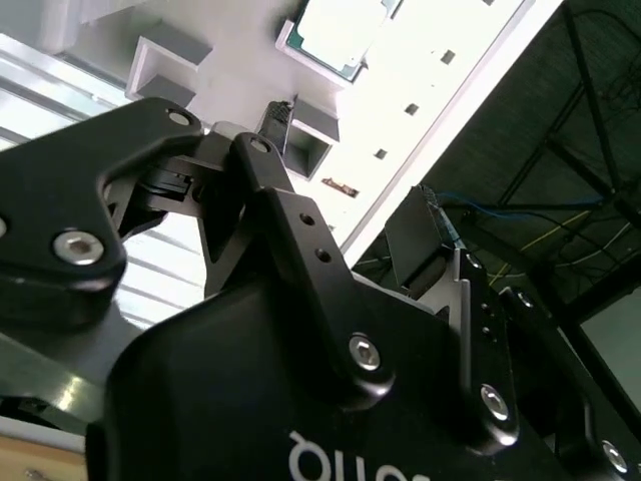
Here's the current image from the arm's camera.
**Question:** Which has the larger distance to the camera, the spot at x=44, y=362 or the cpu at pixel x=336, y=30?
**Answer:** The more distant is the cpu at pixel x=336, y=30.

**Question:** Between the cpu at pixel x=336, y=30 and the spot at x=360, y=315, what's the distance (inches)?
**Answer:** I'd say 8.2 inches.

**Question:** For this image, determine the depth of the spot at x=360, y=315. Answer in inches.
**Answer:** It's about 3.0 inches away.

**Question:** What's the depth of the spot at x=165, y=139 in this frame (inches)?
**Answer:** Roughly 3.7 inches from the viewpoint.

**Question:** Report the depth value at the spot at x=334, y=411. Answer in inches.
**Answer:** Estimated at 2.6 inches.

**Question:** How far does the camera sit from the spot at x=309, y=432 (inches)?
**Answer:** Approximately 2.4 inches.

